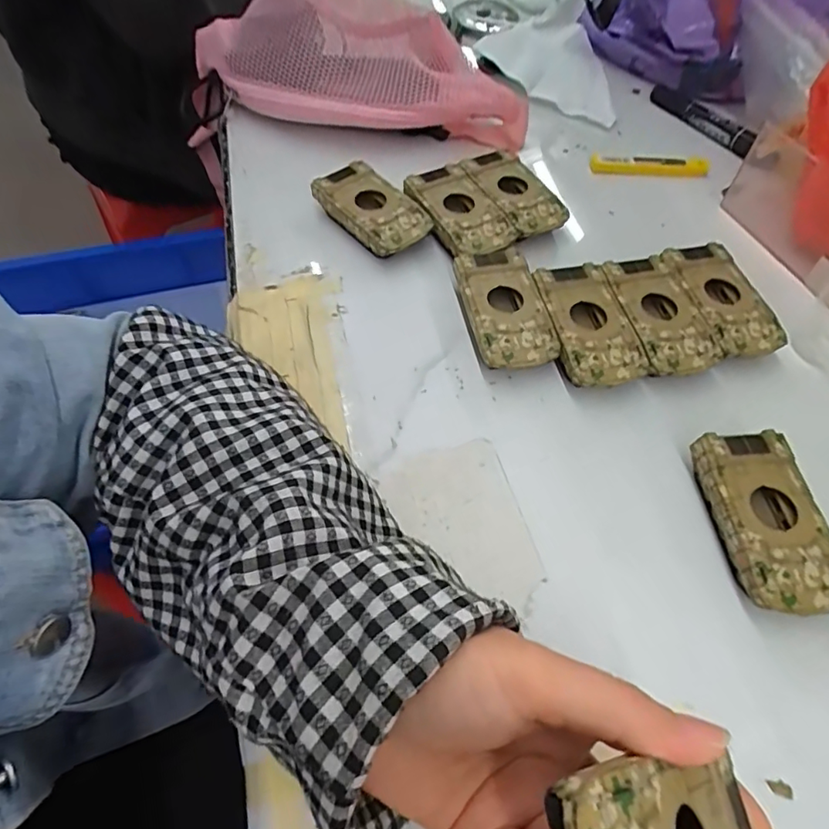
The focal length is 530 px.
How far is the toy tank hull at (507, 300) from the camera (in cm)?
36.0
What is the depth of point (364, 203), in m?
0.396
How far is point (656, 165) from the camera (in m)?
0.463
